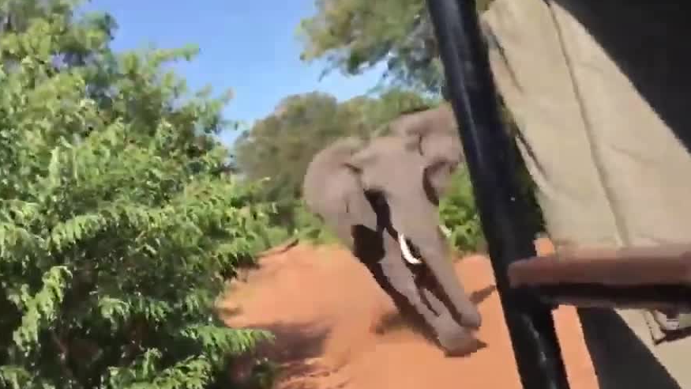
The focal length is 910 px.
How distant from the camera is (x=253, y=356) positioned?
616 centimetres

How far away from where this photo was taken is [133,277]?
4211mm

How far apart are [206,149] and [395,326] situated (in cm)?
181

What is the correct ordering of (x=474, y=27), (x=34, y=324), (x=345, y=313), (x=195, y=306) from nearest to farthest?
(x=474, y=27)
(x=34, y=324)
(x=195, y=306)
(x=345, y=313)

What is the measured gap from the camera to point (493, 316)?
6.07 metres

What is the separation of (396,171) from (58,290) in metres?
2.68

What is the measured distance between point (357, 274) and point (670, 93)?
924 centimetres

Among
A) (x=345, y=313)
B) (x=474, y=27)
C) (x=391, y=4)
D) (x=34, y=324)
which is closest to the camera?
(x=474, y=27)

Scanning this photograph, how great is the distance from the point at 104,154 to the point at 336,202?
2209 millimetres

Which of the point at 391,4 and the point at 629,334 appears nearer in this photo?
the point at 629,334

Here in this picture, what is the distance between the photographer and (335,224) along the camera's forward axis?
5988mm

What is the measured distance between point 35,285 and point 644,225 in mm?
3046

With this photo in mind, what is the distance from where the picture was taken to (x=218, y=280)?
5.19 m

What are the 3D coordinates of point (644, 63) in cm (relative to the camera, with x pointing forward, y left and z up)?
(113, -37, 16)

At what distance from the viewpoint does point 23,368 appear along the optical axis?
3.54m

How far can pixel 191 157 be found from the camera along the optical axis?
6.13m

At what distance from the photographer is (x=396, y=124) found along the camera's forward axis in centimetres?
653

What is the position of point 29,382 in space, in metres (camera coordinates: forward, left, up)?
(3.61, 1.26, -0.75)

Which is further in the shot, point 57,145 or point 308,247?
point 308,247

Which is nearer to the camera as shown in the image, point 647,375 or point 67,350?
point 647,375

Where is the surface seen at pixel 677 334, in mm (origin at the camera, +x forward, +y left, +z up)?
(1036, -377, -159)

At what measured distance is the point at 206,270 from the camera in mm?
4924

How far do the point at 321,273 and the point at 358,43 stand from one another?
419cm
